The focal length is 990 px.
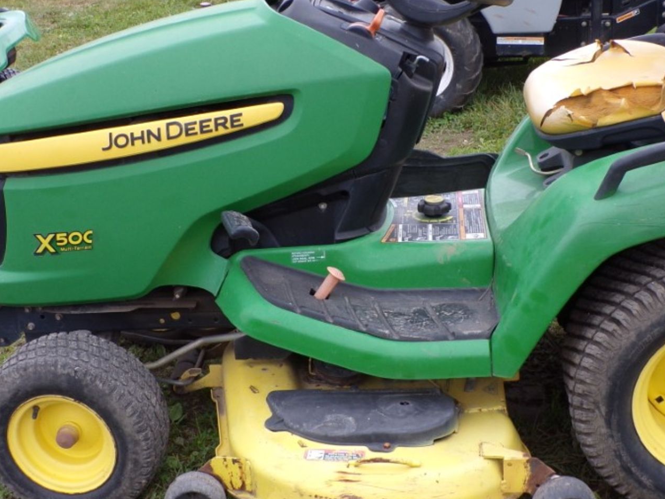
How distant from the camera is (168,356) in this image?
2.83 meters

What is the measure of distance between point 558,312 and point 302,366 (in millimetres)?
815

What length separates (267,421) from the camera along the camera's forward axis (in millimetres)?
2578

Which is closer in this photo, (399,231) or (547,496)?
(547,496)

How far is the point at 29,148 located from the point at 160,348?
110 cm

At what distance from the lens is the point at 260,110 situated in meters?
2.48

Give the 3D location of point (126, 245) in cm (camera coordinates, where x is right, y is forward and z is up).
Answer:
(-53, 259, 1)

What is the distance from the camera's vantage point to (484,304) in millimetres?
2667

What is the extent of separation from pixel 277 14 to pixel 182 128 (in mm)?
374

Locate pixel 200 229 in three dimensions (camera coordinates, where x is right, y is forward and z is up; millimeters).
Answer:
(-347, 2622, 53)

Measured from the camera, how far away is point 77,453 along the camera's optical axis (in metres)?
2.76

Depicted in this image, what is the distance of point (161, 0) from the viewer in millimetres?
9107

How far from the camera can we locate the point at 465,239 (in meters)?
2.76

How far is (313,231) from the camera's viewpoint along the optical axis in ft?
8.94

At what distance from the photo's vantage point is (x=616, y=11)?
19.4 ft

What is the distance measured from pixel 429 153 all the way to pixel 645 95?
2.98ft

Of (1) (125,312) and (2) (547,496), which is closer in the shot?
(2) (547,496)

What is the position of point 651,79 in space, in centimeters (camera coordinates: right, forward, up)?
(82, 250, 44)

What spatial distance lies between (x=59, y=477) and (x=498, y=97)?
410 cm

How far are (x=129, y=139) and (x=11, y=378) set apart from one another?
70cm
